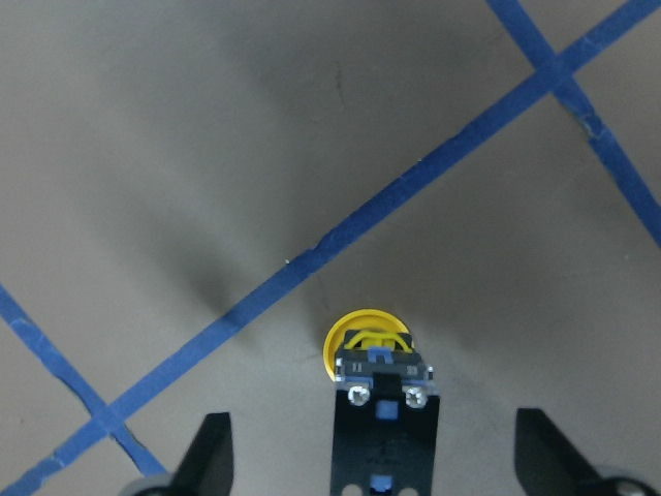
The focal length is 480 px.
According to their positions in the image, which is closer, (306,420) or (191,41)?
(191,41)

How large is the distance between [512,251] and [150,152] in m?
0.157

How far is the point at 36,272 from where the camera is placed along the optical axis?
205 mm

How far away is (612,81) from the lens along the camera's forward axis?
19.2 cm

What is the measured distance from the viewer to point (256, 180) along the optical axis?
19.9 centimetres

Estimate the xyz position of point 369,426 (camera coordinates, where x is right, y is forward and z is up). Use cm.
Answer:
(1.0, 13.5, -5.0)

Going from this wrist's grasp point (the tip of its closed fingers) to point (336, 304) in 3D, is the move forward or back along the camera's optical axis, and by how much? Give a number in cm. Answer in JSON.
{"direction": "forward", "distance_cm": 4.6}

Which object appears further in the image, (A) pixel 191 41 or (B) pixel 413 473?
(A) pixel 191 41

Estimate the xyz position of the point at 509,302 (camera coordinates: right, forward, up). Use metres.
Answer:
(0.075, 0.205, -0.022)

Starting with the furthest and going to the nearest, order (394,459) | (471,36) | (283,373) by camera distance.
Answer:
(283,373) > (471,36) > (394,459)

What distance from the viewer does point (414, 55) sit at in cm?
19.1

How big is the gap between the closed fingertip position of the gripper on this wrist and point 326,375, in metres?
0.053

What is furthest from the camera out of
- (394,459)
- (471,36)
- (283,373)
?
(283,373)

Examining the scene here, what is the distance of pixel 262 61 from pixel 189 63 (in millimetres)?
30

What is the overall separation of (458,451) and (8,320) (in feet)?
0.678

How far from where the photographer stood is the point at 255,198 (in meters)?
0.200

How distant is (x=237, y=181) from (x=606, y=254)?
15.8 centimetres

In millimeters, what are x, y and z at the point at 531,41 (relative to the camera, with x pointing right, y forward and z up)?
(79, 191, 83)

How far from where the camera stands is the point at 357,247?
202 millimetres

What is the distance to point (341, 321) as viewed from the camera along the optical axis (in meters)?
0.205

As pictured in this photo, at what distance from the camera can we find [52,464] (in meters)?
0.218

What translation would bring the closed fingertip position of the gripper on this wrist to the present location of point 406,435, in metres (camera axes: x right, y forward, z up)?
(0.008, -0.025, 0.005)

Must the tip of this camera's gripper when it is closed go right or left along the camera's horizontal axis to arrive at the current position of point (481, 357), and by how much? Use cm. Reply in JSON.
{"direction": "right", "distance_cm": 5.2}

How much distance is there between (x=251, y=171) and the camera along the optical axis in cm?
19.8

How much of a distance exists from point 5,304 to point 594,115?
26.1cm

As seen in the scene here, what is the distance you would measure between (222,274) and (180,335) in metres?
0.033
